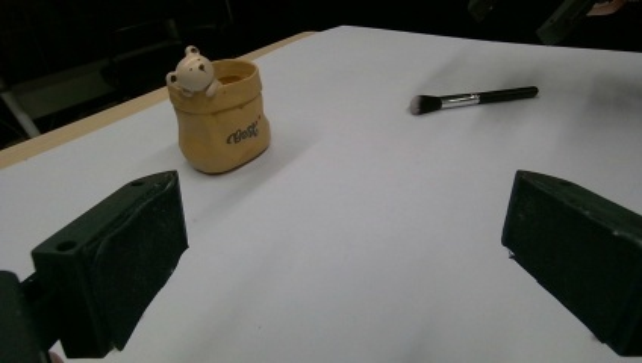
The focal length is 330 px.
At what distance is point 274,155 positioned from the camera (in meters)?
0.317

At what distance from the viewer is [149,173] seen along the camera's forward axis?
302mm

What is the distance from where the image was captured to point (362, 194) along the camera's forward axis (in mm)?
264

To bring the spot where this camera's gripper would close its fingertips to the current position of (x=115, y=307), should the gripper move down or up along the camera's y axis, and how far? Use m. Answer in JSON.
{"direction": "down", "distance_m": 0.023}

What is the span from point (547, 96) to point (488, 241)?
10.52 inches

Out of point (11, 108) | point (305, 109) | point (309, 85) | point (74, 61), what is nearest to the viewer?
point (305, 109)

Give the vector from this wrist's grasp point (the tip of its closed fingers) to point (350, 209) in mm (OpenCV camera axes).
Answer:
(12, 19, 138)

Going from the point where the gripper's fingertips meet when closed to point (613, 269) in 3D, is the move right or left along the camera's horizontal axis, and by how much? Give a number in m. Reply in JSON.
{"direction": "right", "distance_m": 0.050}

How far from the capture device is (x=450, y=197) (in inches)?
10.04

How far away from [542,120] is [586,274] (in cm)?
32.8

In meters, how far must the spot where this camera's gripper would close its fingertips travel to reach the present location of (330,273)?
0.109

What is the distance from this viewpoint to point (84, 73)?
1.403 meters

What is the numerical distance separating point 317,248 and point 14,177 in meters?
0.308

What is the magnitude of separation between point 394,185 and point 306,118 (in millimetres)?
147

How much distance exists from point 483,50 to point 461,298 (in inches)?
18.54

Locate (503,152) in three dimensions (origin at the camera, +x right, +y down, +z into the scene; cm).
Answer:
(16.6, -2.7, 29.8)

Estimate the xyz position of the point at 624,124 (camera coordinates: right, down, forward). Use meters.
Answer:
(0.301, -0.057, 0.324)

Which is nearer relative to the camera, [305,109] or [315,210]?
[315,210]

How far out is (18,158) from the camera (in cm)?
36.7

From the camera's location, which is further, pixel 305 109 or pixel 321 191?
pixel 305 109

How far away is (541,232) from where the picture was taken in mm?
84

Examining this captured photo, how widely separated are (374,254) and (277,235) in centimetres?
6.9

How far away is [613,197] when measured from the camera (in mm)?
244

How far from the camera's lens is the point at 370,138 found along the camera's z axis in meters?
0.330

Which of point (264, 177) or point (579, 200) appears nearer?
point (579, 200)

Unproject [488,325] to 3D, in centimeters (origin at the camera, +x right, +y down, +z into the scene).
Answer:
(8.9, 7.7, 17.3)

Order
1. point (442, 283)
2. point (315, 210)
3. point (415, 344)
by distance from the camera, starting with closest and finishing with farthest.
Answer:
point (415, 344) < point (442, 283) < point (315, 210)
